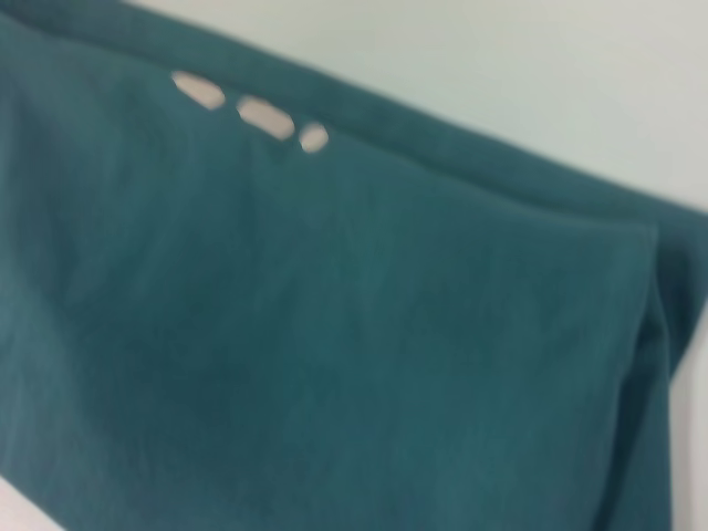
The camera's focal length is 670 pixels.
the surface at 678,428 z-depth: 9.8in.
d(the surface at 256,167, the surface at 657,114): 7.0in.
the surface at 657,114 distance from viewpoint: 11.2in.
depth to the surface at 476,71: 12.4in.
